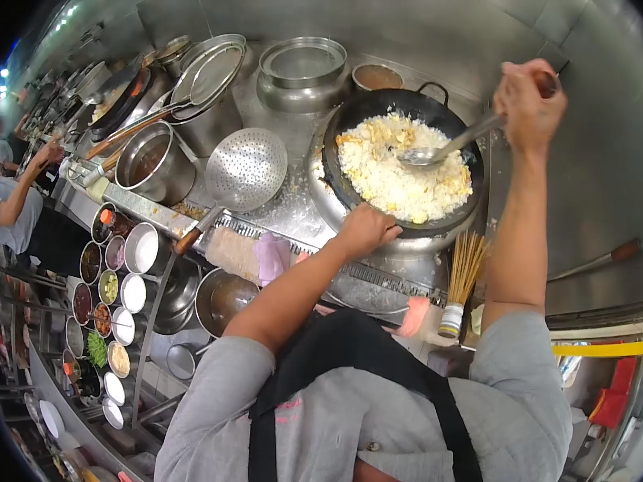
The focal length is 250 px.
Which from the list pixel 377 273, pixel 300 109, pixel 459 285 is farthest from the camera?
pixel 300 109

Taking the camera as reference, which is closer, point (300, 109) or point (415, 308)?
point (415, 308)

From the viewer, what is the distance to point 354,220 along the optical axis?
18.48 inches

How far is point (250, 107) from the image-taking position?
82.7 centimetres

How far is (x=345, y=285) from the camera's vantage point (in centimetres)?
59.0

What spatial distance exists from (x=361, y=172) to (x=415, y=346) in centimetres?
107.4

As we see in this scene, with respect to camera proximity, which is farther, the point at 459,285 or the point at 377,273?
the point at 377,273

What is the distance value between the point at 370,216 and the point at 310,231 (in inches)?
10.35

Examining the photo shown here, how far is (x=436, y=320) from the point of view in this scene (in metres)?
0.564

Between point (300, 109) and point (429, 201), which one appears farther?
point (300, 109)

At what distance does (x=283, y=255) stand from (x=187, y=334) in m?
0.917

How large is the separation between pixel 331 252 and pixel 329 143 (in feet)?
1.014

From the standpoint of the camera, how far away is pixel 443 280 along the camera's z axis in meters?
0.632

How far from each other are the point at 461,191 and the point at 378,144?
0.263 metres

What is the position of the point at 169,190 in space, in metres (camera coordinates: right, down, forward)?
(-0.487, -0.162, 0.670)

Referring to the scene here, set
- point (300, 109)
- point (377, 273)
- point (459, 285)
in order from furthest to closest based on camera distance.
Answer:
point (300, 109) → point (377, 273) → point (459, 285)

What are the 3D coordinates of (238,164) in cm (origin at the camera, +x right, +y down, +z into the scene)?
(-26.0, -23.6, 71.3)

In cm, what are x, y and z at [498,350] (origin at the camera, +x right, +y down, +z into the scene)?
(20.0, 12.5, 20.7)

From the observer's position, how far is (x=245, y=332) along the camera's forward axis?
1.093 ft

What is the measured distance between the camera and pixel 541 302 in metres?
0.233

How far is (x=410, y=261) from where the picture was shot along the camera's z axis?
66.5 centimetres

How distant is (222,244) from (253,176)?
0.756 ft

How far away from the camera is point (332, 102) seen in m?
0.811
